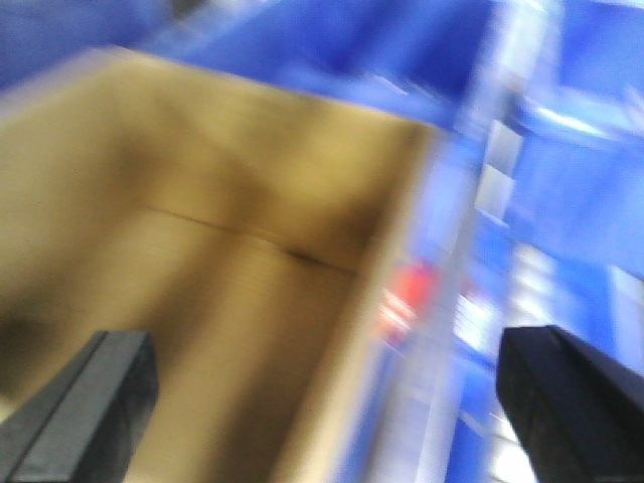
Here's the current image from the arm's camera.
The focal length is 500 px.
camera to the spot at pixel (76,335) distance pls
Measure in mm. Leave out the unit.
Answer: 417
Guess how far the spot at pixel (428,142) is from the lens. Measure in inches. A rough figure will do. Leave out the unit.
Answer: 15
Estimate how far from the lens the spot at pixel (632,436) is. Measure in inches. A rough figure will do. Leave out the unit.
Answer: 3
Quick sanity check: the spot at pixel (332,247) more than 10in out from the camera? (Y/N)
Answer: Y
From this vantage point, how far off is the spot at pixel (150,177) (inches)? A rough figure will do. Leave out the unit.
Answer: 20
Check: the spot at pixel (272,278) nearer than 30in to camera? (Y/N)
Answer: Y
